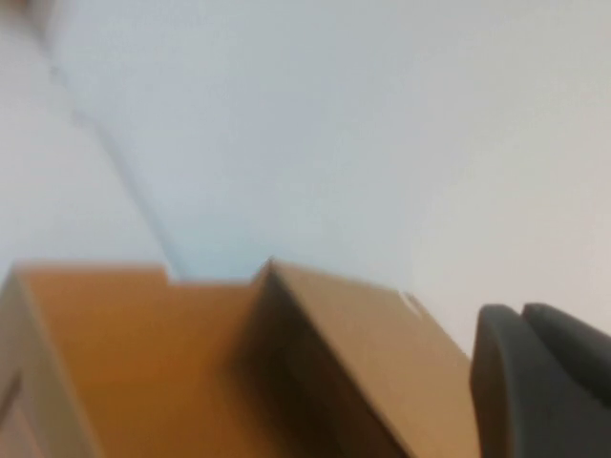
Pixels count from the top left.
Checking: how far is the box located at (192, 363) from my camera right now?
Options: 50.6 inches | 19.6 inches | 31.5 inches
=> 19.6 inches
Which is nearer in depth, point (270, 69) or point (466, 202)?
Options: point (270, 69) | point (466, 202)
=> point (466, 202)
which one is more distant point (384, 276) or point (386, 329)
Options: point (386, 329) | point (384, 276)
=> point (384, 276)
